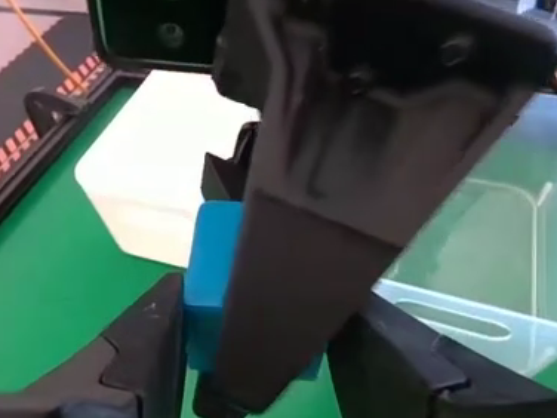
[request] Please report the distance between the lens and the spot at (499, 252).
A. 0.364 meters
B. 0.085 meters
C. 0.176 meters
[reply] A.
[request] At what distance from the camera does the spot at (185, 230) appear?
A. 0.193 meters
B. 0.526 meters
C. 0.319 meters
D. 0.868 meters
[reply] C.
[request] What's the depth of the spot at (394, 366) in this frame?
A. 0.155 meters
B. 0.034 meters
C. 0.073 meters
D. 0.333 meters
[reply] C.
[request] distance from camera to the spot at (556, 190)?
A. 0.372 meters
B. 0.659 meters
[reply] A.
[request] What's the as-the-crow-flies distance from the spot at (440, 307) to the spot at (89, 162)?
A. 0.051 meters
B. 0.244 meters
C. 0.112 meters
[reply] B.
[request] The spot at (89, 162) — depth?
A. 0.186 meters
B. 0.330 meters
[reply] B.
